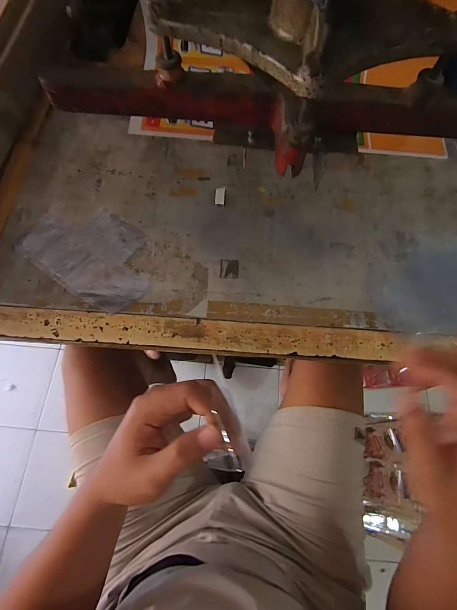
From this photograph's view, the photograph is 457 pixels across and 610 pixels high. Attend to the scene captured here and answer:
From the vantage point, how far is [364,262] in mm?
361

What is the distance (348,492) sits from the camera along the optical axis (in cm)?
45.3

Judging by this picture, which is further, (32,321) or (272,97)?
(32,321)

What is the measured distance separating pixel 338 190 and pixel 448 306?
0.200 m

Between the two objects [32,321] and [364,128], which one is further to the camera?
[32,321]

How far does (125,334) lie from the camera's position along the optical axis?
0.332 m

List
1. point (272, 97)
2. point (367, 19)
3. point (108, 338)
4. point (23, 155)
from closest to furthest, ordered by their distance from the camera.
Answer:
1. point (367, 19)
2. point (272, 97)
3. point (108, 338)
4. point (23, 155)

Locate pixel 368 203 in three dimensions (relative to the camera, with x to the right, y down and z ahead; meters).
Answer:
(0.194, -0.141, 0.396)

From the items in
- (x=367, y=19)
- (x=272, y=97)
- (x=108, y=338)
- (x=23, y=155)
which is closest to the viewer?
(x=367, y=19)

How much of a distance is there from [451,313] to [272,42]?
0.331 m

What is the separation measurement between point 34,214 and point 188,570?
46.4cm

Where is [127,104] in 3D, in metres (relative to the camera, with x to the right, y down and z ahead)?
(-0.101, -0.200, 0.283)

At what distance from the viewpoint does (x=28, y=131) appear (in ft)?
1.327

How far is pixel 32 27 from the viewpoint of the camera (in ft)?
1.297

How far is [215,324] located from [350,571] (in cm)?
39.4

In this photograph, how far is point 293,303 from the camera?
34.3cm

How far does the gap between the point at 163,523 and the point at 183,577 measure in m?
0.126

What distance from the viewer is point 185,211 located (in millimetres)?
382

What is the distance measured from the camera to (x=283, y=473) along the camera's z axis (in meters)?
0.459

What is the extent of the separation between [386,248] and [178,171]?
29.8 centimetres

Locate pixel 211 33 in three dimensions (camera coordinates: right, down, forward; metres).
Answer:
(-0.013, -0.211, 0.219)

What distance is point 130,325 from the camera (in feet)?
1.100

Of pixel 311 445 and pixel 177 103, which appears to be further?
pixel 311 445
